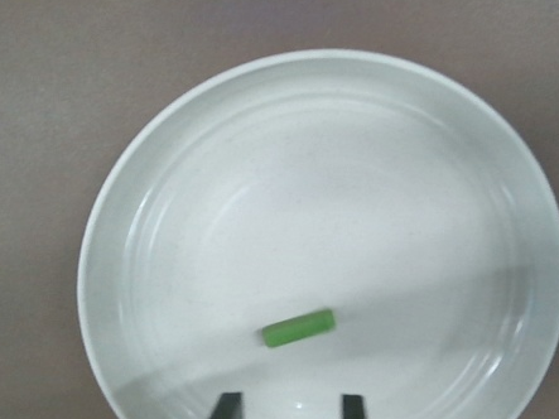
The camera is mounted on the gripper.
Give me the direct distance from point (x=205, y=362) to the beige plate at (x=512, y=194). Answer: Straight-line distance, point (x=205, y=362) to the beige plate at (x=512, y=194): 152 mm.
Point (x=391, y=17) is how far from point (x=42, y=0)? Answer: The real-world distance between point (x=42, y=0) and point (x=391, y=17) is approximately 136 mm.
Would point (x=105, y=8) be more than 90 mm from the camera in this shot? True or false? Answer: True
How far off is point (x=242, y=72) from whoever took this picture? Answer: Seen from the camera, point (x=242, y=72) lies at a depth of 179 mm.
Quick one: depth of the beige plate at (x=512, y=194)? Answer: The scene depth at the beige plate at (x=512, y=194) is 192 mm.
